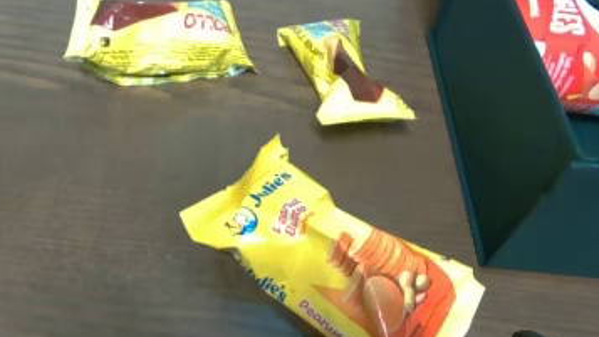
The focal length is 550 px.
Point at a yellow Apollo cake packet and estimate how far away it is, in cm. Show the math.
Location: (146, 41)
Edge pixels: (71, 35), (241, 48)
Size in the image = √((241 − 71)² + (48 − 35)²) = 170 px
Real size ≈ 9.5 cm
Depth = focal length × real size ÷ size in the image = 550 × 9.5 ÷ 170 = 30.7 cm
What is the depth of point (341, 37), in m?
0.311
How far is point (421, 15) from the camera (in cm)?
38.7
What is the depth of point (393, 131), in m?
0.309
